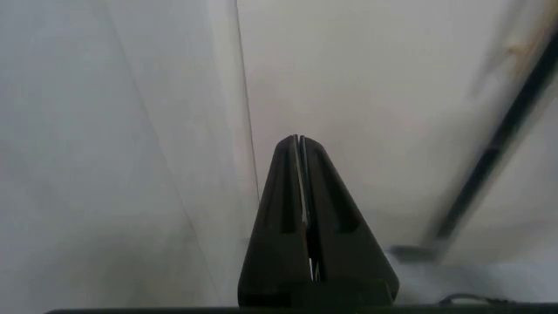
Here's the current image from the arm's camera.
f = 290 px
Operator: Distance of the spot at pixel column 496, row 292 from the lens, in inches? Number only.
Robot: 28.8
